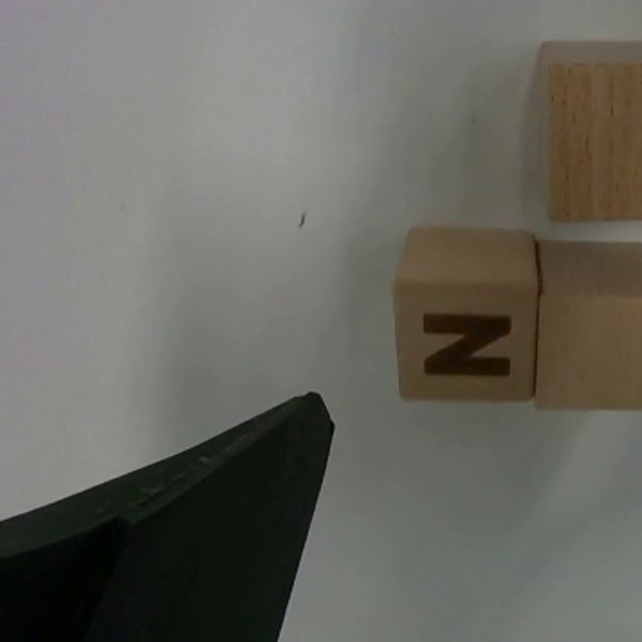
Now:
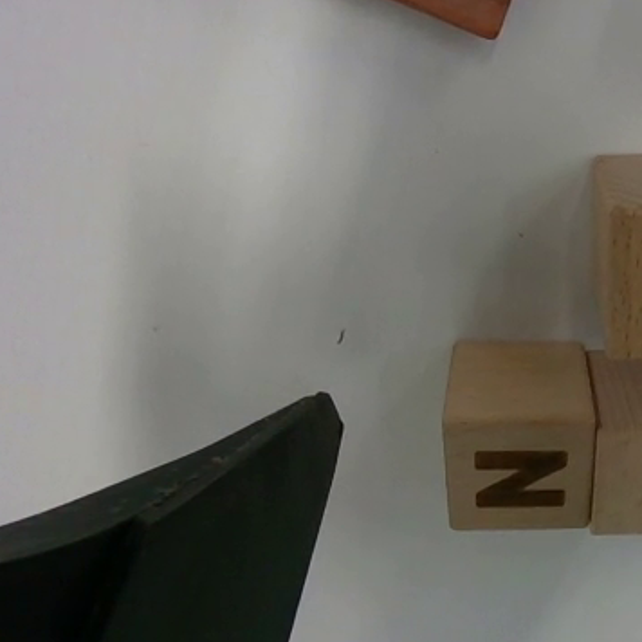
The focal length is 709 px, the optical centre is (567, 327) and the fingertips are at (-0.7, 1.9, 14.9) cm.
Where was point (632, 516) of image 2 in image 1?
[575, 389]
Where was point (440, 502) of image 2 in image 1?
[392, 374]
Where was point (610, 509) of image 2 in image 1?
[553, 381]
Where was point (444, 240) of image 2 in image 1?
[401, 123]
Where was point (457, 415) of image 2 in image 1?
[406, 276]
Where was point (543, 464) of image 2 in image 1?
[488, 329]
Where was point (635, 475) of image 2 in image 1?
[577, 344]
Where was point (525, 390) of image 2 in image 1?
[474, 262]
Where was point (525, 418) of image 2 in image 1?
[471, 282]
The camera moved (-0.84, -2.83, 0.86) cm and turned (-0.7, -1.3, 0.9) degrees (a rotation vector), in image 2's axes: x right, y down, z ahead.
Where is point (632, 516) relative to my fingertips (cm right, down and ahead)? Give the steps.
Match in image 1: (575, 389)
Lens distortion: small
Without the rotation = (575, 389) rotated by (0.7, 1.3, -0.9) degrees = (592, 380)
Disparity in y = 380 - 516 = -136 px
Pixels from centre = 380 - 327 = 53 px
Depth = (focal length * move down - pixels from centre * move ahead) / disparity = (709 * (-2.83) - 53 * 0.86) / (-136) = (-2006.47 - 45.58) / (-136) = -2052.05 / (-136) = 15.1 cm
Right of the camera = (x - centre x) * depth / focal length = (632 - 567) * 15.1 / 709 = 1.4 cm
Down from the camera = (y - centre y) * depth / focal length = (516 - 327) * 15.1 / 709 = 4.0 cm
From the fingertips = (right, down, depth) - fingertips = (1.4, 4.0, 15.1) - (-0.7, 1.9, 14.9) = (2.1, 2.1, 0.2) cm
Between the fingers? maybe
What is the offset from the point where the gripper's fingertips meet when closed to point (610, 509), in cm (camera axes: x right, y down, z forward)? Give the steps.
Match in image 1: (553, 381)
Lens distortion: small
Without the rotation = (553, 381) rotated by (0.7, 1.3, -0.9) degrees = (570, 372)
Disparity in y = 372 - 509 = -137 px
Pixels from centre = 372 - 327 = 45 px
Depth = (focal length * move down - pixels from centre * move ahead) / disparity = (709 * (-2.83) - 45 * 0.86) / (-137) = (-2006.47 - 38.7) / (-137) = -2045.17 / (-137) = 14.9 cm
Right of the camera = (x - centre x) * depth / focal length = (610 - 567) * 14.9 / 709 = 0.9 cm
Down from the camera = (y - centre y) * depth / focal length = (509 - 327) * 14.9 / 709 = 3.8 cm
From the fingertips = (right, down, depth) - fingertips = (0.9, 3.8, 14.9) - (-0.7, 1.9, 14.9) = (1.6, 1.9, 0.0) cm
Between the fingers? maybe
